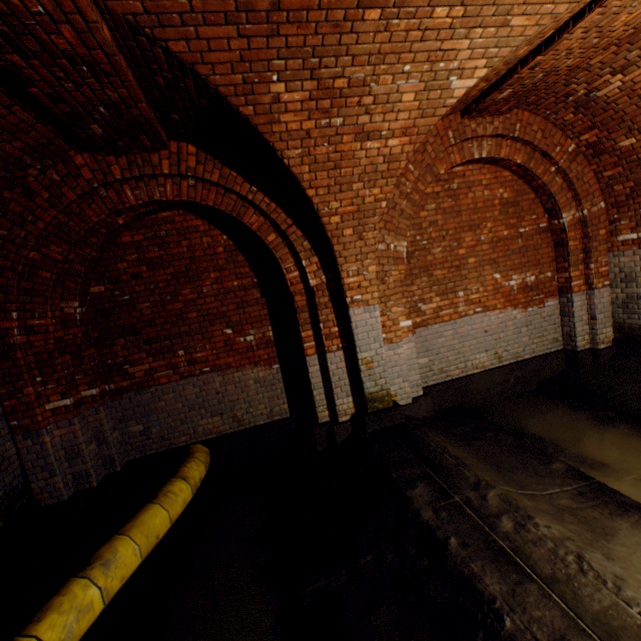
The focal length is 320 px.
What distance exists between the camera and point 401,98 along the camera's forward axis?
3412 mm

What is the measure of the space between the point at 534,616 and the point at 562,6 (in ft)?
16.1

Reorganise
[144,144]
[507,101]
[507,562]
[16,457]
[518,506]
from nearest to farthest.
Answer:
1. [507,562]
2. [518,506]
3. [144,144]
4. [16,457]
5. [507,101]

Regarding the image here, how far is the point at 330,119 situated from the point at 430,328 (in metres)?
3.64

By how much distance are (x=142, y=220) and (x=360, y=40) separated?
12.1 ft

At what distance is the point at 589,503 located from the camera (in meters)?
3.15

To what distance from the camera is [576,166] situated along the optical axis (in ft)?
17.7

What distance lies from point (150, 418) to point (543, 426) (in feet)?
19.8

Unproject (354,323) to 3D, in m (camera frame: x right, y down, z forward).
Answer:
(0.48, 0.04, 4.59)

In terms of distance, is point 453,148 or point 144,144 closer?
point 144,144

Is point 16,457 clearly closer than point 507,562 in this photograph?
No

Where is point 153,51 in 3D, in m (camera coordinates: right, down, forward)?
(-1.32, -2.13, 2.54)

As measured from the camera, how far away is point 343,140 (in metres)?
3.61

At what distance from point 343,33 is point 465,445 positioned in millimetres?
4726

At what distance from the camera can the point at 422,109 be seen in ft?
11.8

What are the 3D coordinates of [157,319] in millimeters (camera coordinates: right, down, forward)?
(-2503, -8, 4930)

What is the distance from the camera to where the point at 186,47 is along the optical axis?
2510 millimetres

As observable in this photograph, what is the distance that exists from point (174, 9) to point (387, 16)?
1.66 m

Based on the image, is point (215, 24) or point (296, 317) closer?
point (215, 24)

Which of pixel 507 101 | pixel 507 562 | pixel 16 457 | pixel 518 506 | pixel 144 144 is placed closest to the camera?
pixel 507 562

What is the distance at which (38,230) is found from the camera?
3.88 m

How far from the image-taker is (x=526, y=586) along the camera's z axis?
2.20 meters

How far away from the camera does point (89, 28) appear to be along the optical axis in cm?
217
